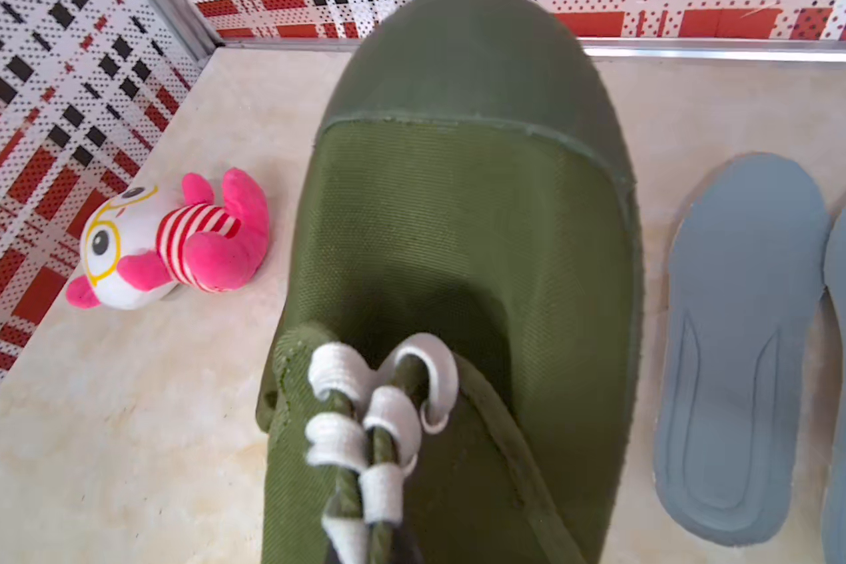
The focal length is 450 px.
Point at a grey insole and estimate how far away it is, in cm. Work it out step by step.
Location: (746, 259)
Opposite edges: (719, 542), (758, 154)
Size in the image = √((758 - 719)² + (542 - 154)²) = 390 px
Physical size ≈ 24.8 cm
Distance = focal length × physical size / size in the image = 450 × 24.8 / 390 = 28.6 cm
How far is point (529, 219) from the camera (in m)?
0.106
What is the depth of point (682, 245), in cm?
31.3
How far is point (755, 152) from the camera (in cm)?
32.8
